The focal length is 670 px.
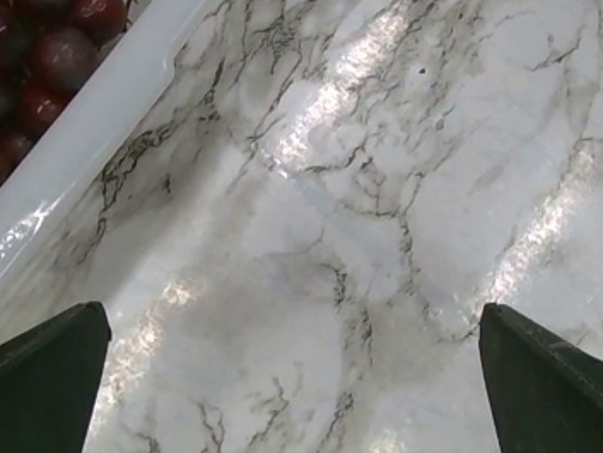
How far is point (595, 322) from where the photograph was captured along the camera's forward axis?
0.953 feet

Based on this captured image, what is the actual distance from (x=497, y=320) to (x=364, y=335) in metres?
0.150

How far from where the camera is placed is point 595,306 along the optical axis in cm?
29.1

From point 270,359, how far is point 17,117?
0.134m

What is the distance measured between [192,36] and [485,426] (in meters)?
0.209

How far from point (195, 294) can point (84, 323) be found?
0.141m

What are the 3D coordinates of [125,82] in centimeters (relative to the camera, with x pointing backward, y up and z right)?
(-18.0, 3.8, -4.7)

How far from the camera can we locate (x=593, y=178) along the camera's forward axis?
29.7 centimetres

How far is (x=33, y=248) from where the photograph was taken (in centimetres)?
17.7

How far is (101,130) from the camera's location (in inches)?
7.00

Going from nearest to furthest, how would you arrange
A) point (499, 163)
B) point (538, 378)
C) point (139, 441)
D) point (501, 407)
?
point (538, 378) < point (501, 407) < point (139, 441) < point (499, 163)

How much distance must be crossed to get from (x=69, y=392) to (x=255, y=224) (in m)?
0.160

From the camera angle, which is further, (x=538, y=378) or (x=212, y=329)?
(x=212, y=329)

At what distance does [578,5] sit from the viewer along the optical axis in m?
0.305

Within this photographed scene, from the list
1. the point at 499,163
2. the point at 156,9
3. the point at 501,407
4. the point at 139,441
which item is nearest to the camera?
the point at 501,407

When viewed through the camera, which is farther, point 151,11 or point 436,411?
point 436,411

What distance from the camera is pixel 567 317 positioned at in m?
0.290

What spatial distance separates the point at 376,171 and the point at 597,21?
12.7cm

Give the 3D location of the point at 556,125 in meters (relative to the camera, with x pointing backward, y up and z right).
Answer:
(-0.298, 0.045, 0.115)

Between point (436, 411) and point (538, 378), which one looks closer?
point (538, 378)

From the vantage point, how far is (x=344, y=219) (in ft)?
0.941

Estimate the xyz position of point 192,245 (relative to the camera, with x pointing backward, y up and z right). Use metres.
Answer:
(-0.281, -0.008, -0.045)

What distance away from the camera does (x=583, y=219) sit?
29.5 centimetres
